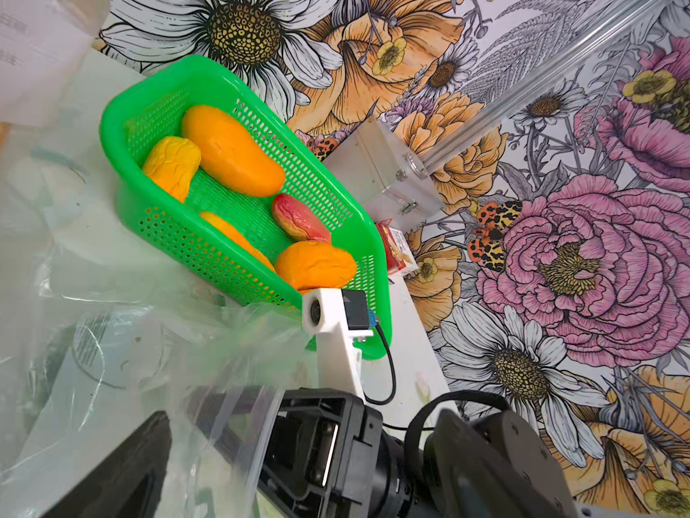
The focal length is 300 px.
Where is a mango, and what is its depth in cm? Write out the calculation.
Location: (293, 214)
Edges: (288, 235), (311, 211)
Apparent size = √((311 - 288)² + (235 - 211)²) = 33 px
Physical size ≈ 5.1 cm
Distance = focal length · physical size / apparent size = 300 · 5.1 / 33 = 46.4 cm
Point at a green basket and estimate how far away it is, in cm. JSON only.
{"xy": [144, 112], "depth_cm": 28.2}
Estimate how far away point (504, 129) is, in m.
0.719
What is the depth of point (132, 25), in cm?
38.1
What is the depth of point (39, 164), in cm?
27.6
